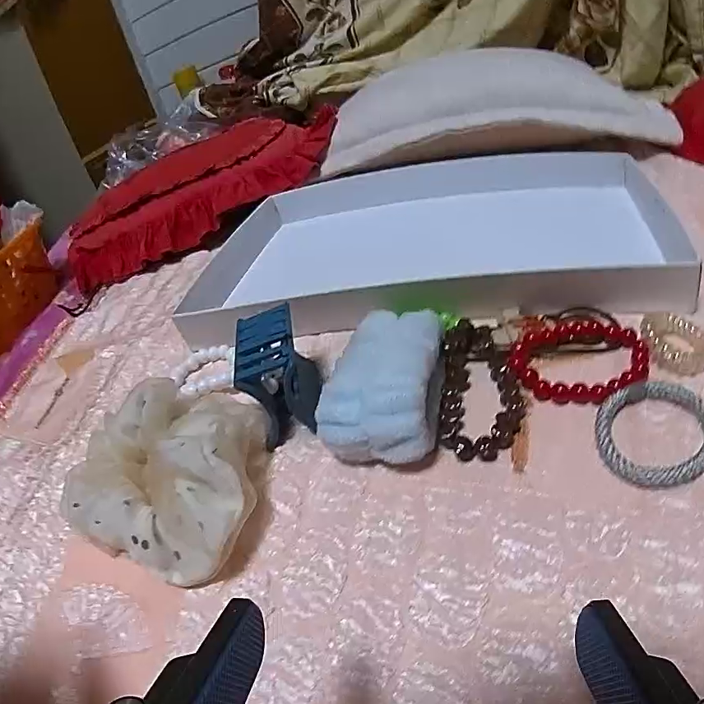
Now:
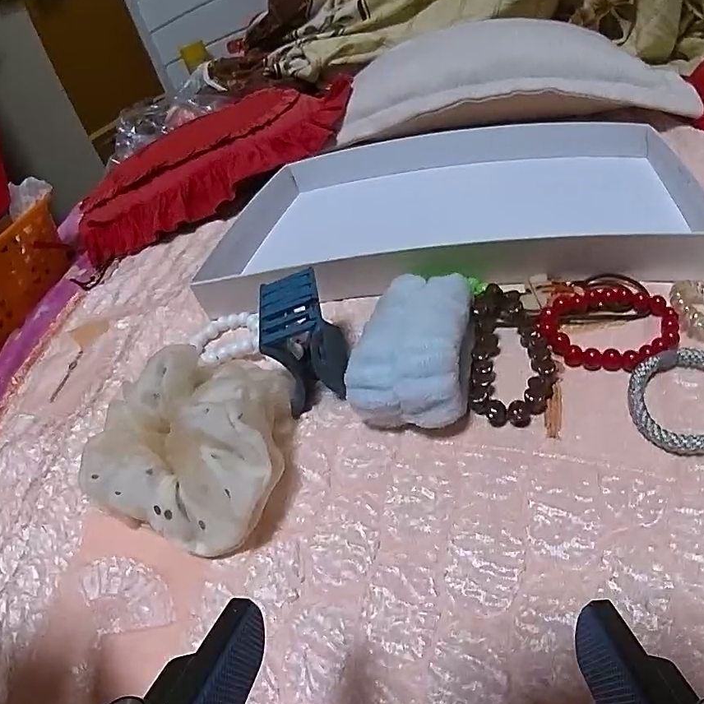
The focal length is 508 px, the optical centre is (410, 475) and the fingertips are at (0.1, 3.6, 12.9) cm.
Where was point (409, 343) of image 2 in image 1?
[378, 380]
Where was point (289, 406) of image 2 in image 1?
[264, 440]
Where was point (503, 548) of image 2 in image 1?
[467, 582]
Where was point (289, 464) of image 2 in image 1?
[261, 498]
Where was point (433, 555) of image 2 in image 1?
[398, 588]
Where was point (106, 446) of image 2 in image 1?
[88, 475]
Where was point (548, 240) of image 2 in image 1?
[522, 274]
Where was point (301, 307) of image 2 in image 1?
[276, 342]
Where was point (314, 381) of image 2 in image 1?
[287, 416]
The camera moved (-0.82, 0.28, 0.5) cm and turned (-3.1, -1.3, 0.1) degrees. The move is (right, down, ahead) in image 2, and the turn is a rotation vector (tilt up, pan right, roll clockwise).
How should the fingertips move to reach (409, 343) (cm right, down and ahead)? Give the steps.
Match in image 1: (378, 380)
Lens distortion: small
Without the rotation = (378, 380) rotated by (3.1, 1.3, -0.1) degrees = (389, 351)
Disparity in x = 389 - 409 = -20 px
Pixels from centre = 389 - 410 = -21 px
Depth = (focal length · move right - pixels from centre · move ahead) / disparity = (508 · (-0.82) - (-21) · 0.5) / (-20) = (-416.56 - (-10.5)) / (-20) = -406.06 / (-20) = 20.3 cm
Right of the camera = (x - centre x) · depth / focal length = (409 - 410) · 20.3 / 508 = 0.0 cm
Down from the camera = (y - centre y) · depth / focal length = (343 - 475) · 20.3 / 508 = -5.3 cm
Offset = (right, down, depth) - fingertips = (0.0, -5.3, 20.3) - (0.1, 3.6, 12.9) = (-0.1, -8.9, 7.4) cm
Would closing now pinch that exact spot? no
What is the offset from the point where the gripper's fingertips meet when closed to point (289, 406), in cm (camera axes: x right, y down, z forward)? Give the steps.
Match in image 1: (264, 440)
Lens distortion: too large to triangulate
Depth ≈ 23.7 cm
Right of the camera ≈ -5.8 cm
Down from the camera ≈ -3.3 cm
Offset = (right, down, depth) - fingertips = (-5.8, -3.3, 23.7) - (0.1, 3.6, 12.9) = (-5.9, -6.9, 10.8) cm
Would closing now pinch that exact spot? no
